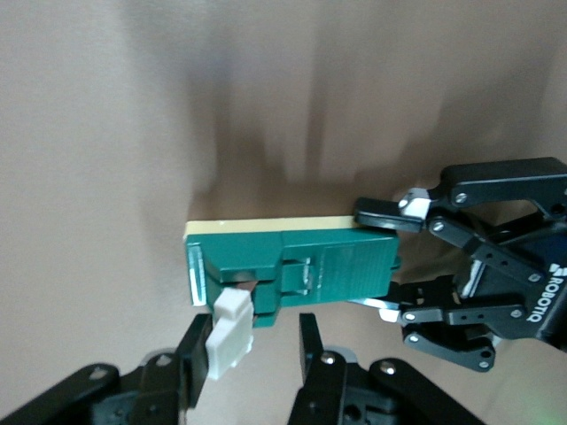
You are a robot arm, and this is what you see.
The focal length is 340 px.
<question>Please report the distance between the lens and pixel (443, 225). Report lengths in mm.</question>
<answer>About 178 mm.</answer>
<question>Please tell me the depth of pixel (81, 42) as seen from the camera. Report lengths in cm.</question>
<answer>About 14.9 cm.</answer>
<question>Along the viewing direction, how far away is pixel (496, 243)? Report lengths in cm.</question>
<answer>About 18.1 cm.</answer>
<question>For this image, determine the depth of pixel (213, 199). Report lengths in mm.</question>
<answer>About 191 mm.</answer>
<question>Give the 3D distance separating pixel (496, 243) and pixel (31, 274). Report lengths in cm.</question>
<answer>About 25.9 cm.</answer>
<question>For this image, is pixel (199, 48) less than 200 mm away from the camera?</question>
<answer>Yes.</answer>
